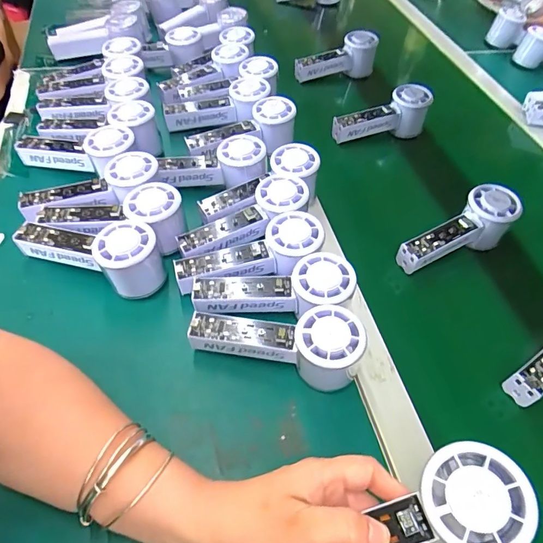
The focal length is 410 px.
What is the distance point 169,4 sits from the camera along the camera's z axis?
2.607 ft

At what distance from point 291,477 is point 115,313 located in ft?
0.787

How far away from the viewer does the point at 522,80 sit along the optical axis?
905mm

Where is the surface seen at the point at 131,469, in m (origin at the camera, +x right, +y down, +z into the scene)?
(-0.092, 0.130, 0.271)

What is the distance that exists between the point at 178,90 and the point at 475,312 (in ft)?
1.671

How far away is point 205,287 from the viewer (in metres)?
0.393

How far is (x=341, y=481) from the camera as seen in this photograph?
0.271 metres

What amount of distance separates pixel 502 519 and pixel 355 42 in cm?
73.8

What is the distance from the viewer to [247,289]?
0.392 m

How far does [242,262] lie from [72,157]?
25.8 centimetres

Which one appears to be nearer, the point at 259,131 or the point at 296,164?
the point at 296,164

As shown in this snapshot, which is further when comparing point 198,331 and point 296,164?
point 296,164

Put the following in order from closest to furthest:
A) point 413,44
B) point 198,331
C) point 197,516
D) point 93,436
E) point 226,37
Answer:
point 197,516
point 93,436
point 198,331
point 226,37
point 413,44

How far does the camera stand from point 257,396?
1.210ft

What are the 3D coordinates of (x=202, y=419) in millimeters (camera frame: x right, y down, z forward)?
(-59, 128, 358)

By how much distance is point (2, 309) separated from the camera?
39.5 cm

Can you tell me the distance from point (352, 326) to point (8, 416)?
0.843ft

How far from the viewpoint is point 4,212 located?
1.526ft

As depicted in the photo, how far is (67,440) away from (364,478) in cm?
20.0

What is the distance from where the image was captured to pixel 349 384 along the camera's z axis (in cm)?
37.2

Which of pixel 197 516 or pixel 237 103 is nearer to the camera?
pixel 197 516

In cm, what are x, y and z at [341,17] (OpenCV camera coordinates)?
(22.3, -81.5, 132.9)

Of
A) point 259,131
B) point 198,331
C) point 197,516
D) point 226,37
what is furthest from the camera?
point 226,37
